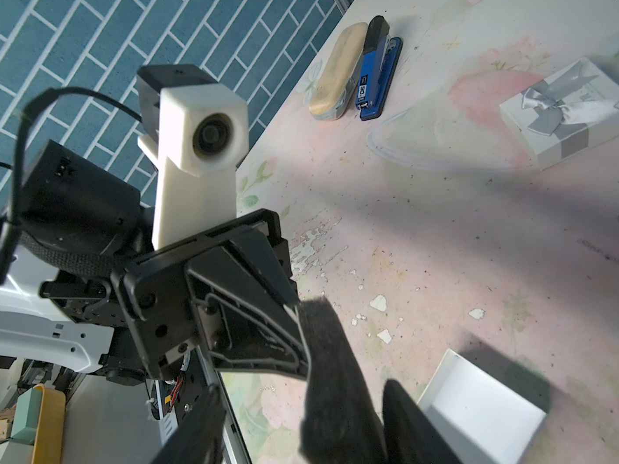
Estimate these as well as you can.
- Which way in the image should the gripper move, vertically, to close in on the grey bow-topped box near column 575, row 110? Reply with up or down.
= up
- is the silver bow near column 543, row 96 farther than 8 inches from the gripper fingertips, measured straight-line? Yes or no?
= Yes.
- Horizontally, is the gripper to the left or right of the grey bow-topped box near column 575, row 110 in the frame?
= left
